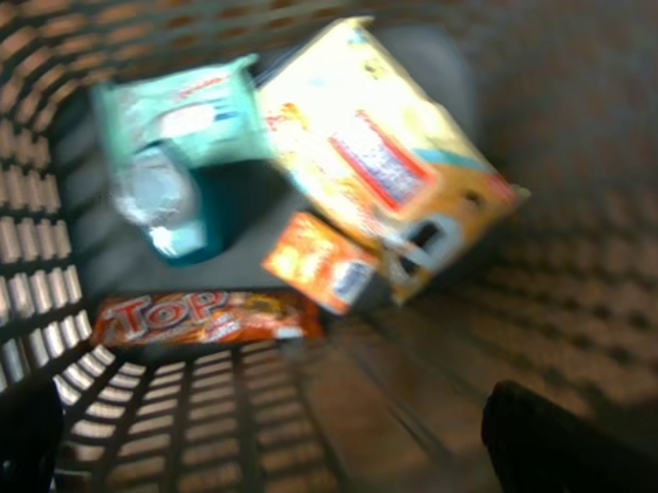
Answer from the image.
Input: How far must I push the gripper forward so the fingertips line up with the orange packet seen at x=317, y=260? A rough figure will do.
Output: 24 cm
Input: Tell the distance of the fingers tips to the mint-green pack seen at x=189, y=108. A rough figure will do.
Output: 29 cm
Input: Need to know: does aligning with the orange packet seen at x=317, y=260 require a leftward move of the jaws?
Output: No
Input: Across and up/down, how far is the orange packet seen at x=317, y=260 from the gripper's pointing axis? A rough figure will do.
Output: 4 cm to the right; 9 cm down
